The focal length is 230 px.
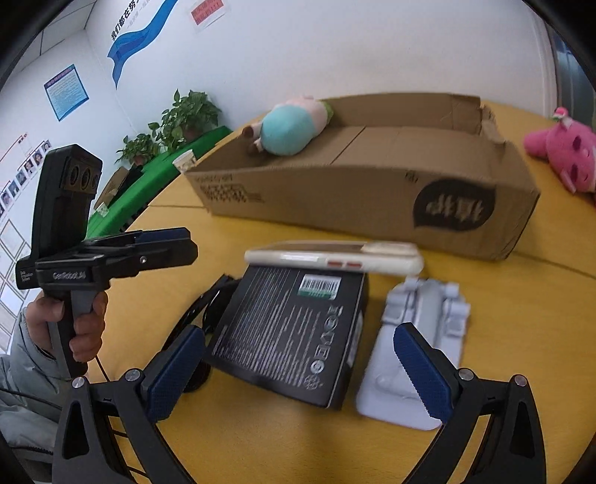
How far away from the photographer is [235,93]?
3.201 ft

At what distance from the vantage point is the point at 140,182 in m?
1.068

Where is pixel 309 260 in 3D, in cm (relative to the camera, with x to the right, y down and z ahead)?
(0.8, 0.1, 17.0)

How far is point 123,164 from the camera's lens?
1.670 metres

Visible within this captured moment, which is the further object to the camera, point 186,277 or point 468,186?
point 186,277

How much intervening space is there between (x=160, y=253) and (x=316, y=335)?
0.379ft

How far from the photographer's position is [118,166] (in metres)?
1.631

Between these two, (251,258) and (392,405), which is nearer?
(392,405)

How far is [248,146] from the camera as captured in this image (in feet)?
1.314

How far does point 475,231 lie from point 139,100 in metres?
2.354

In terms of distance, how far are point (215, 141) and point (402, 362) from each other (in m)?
1.426

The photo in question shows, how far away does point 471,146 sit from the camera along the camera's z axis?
0.272 m

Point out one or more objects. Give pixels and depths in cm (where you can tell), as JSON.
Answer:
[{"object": "teal plush", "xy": [287, 126], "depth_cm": 35.4}, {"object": "cardboard box", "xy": [372, 201], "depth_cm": 18.4}, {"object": "pink plush", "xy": [562, 152]}, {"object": "white phone case", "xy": [335, 257], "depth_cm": 16.2}, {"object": "black box", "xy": [290, 331], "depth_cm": 14.2}, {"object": "paper cup", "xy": [185, 162], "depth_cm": 55.0}]

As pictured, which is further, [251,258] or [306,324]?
[251,258]

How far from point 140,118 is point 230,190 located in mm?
2209

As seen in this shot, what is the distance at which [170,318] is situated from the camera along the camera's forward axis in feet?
0.809

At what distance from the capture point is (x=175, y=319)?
24.2 cm

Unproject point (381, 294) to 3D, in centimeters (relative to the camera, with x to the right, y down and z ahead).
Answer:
(7.0, 3.0, 18.3)
